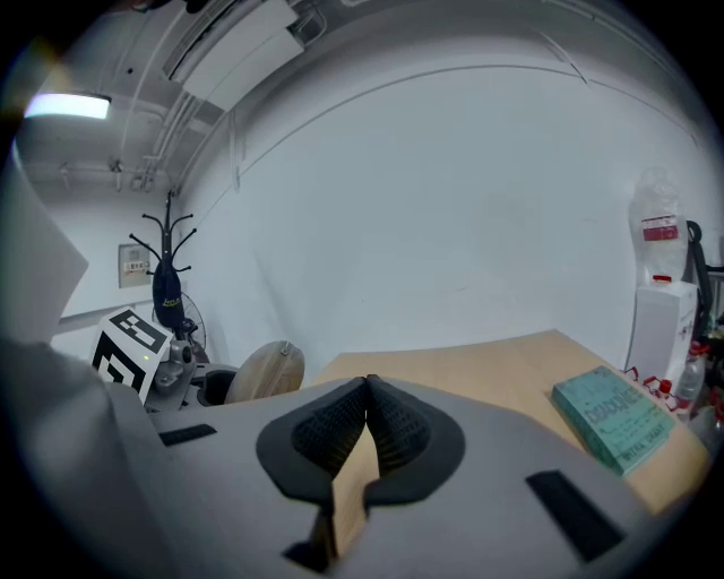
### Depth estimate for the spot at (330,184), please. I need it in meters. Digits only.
0.814

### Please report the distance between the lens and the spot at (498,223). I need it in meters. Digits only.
0.565

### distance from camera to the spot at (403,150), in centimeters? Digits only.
66.2

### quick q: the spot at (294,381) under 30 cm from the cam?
yes

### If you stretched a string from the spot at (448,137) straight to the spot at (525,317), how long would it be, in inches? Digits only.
33.2

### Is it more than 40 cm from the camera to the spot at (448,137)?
yes

